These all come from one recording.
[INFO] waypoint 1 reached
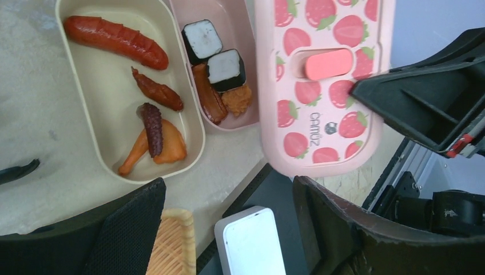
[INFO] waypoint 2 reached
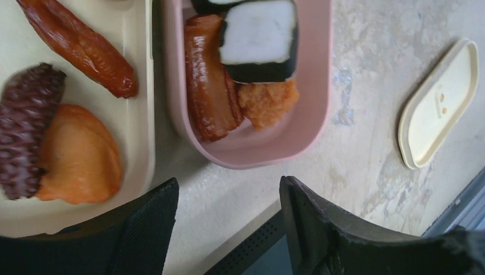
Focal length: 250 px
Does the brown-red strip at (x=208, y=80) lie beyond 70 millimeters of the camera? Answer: yes
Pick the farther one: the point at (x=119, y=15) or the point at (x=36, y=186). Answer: the point at (x=119, y=15)
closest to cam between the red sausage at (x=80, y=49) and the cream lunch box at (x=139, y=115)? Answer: the red sausage
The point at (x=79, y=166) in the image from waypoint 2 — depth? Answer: 121 millimeters
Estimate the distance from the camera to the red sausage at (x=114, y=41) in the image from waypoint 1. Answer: 236 millimeters
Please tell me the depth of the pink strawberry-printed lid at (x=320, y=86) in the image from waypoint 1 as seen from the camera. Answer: 186 millimeters
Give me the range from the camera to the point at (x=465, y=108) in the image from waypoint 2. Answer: 349 millimeters
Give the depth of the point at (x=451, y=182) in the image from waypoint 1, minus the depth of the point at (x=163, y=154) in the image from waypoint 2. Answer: 542 millimeters
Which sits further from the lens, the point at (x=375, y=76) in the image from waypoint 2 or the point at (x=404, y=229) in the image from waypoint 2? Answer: the point at (x=404, y=229) in the image from waypoint 2
